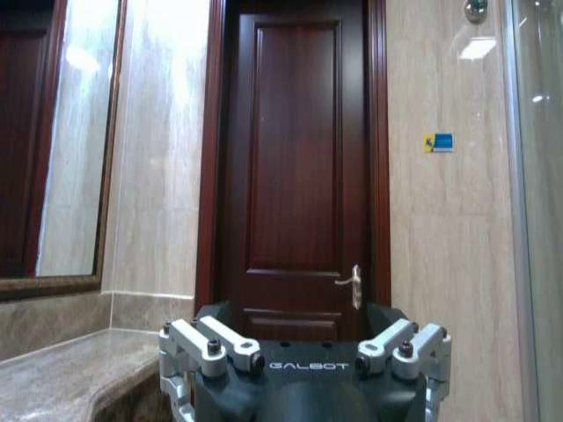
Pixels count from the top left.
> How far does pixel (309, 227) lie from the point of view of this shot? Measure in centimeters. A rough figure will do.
134
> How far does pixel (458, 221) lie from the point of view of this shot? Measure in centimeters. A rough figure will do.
120
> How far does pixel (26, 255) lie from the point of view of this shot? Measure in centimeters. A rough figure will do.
128
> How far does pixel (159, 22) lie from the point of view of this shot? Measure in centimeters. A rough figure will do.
143
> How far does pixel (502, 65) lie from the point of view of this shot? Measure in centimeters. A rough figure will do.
125
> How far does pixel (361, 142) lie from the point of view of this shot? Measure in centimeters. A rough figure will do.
136
